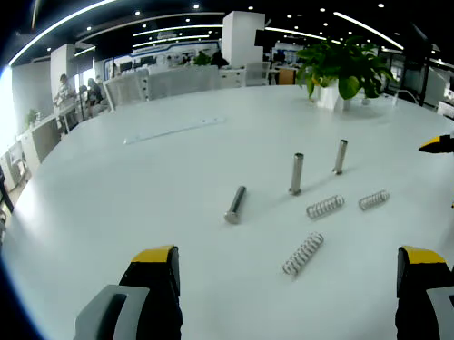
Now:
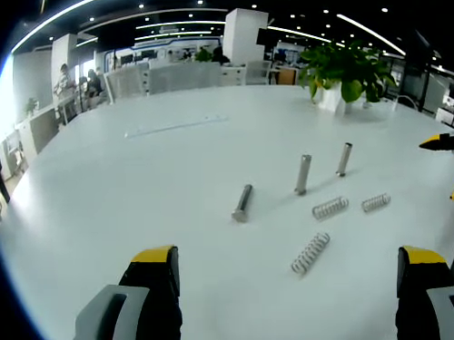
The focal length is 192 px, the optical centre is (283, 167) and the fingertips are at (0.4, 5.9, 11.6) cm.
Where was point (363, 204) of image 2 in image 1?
[360, 202]
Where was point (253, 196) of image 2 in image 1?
[246, 197]
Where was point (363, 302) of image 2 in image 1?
[359, 304]
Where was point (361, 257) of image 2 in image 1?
[357, 258]
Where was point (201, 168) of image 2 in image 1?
[196, 171]
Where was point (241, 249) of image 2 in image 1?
[233, 251]
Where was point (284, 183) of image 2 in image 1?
[279, 183]
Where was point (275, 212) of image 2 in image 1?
[269, 213]
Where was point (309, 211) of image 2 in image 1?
[303, 211]
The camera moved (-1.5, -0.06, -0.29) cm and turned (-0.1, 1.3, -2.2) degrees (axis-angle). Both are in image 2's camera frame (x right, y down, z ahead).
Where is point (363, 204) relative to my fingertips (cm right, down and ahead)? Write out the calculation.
Match in image 1: (360, 202)
Lens distortion: small
Without the rotation = (360, 202) rotated by (0.1, -1.3, 2.2) degrees = (354, 204)
Disparity in x = 354 - 363 = -9 px, too small to triangulate
Depth by eye ≈ 24.6 cm
Right of the camera ≈ 11.0 cm
Down from the camera ≈ 5.1 cm
Offset = (right, down, depth) - fingertips = (11.0, 5.1, 24.6) - (0.4, 5.9, 11.6) = (10.6, -0.8, 13.0) cm
Would the fingertips close on that exact spot? no
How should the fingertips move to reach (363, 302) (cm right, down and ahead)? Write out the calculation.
Match in image 1: (359, 304)
Lens distortion: too large to triangulate
Depth by eye ≈ 13.5 cm
Right of the camera ≈ 7.4 cm
Down from the camera ≈ 12.6 cm
Offset = (right, down, depth) - fingertips = (7.4, 12.6, 13.5) - (0.4, 5.9, 11.6) = (7.0, 6.7, 1.9) cm
Would the fingertips close on that exact spot? no
